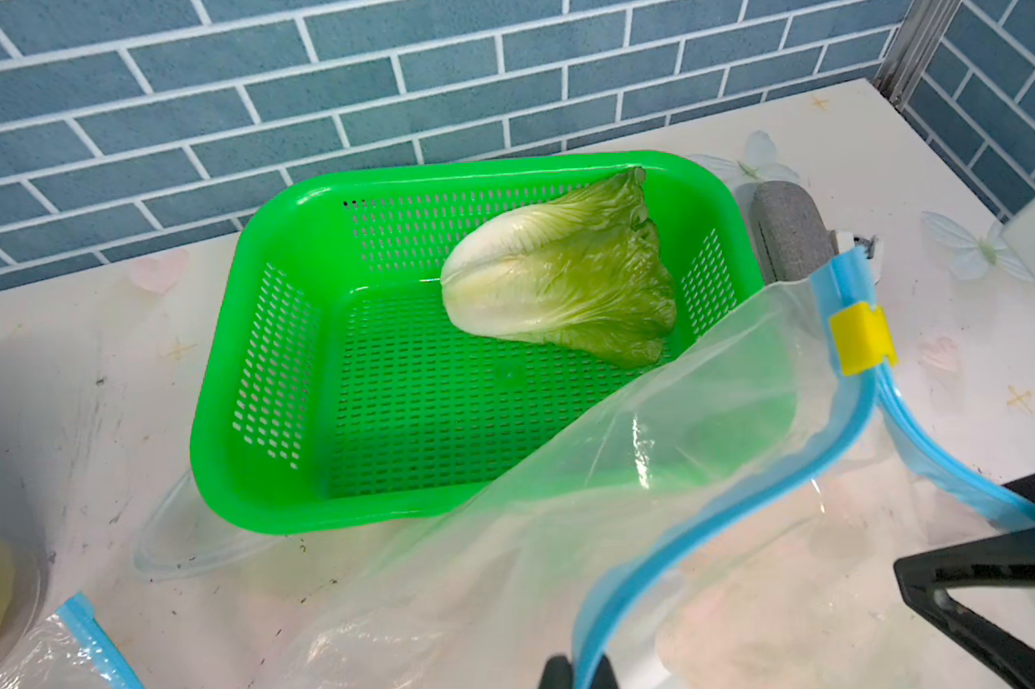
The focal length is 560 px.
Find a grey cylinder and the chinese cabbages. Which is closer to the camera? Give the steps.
Grey cylinder: at (791, 231), depth ≈ 49.8 cm
Chinese cabbages: at (561, 278), depth ≈ 40.5 cm
Comparison: 40.5 < 49.8
Answer: chinese cabbages
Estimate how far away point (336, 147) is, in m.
0.521
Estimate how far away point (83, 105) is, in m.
0.424
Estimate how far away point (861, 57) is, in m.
0.661
